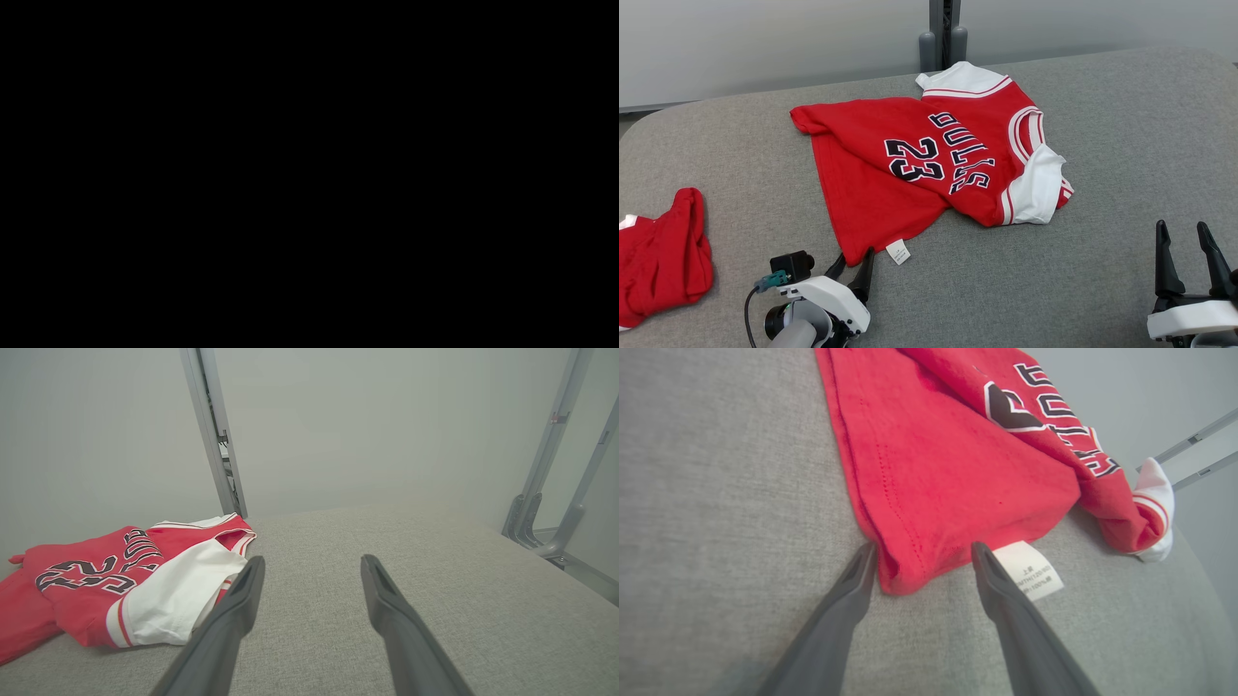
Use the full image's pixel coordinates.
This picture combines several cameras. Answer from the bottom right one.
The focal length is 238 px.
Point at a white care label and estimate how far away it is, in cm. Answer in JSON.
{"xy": [1030, 570], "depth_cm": 11.8}
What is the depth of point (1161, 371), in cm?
62.5
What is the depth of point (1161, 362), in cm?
60.4
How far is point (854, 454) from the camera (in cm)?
10.7
